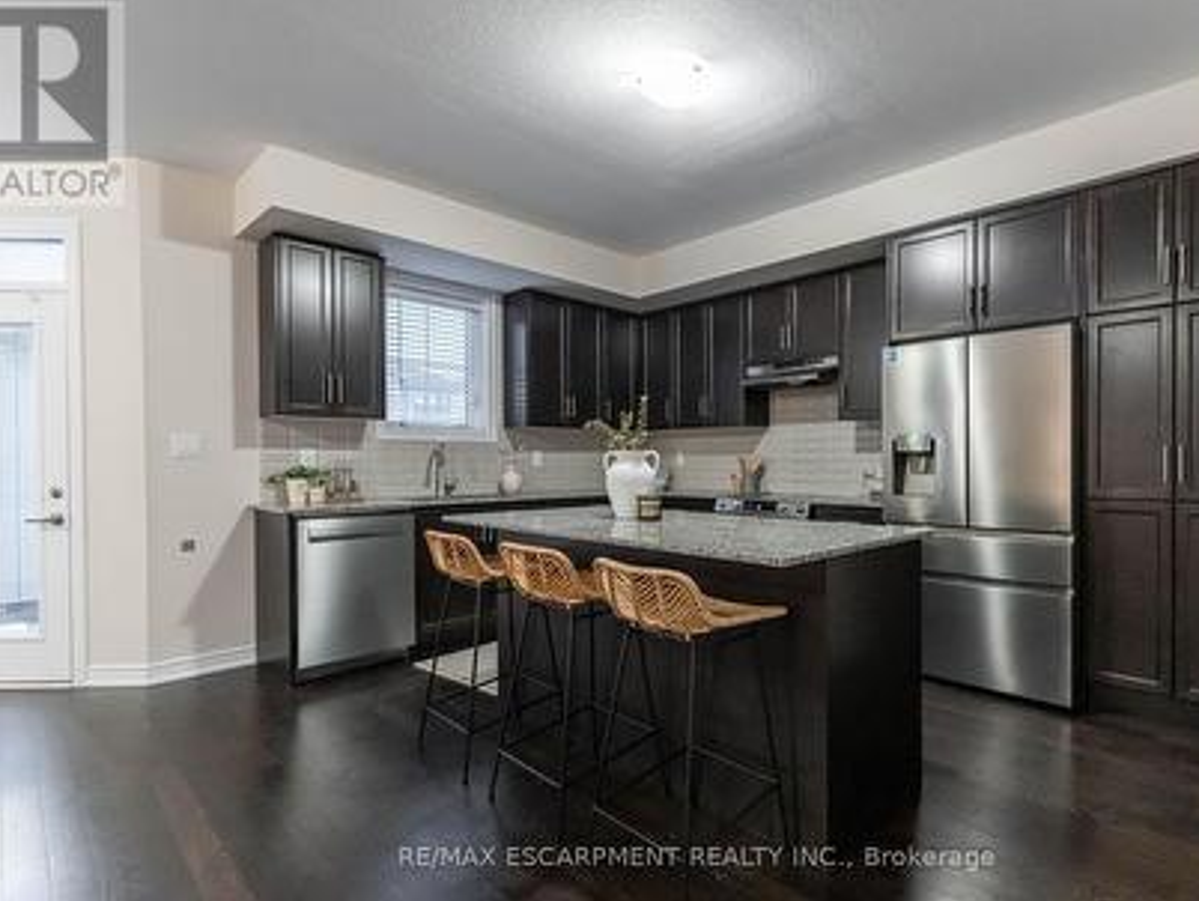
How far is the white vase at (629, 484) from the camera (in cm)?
321.7
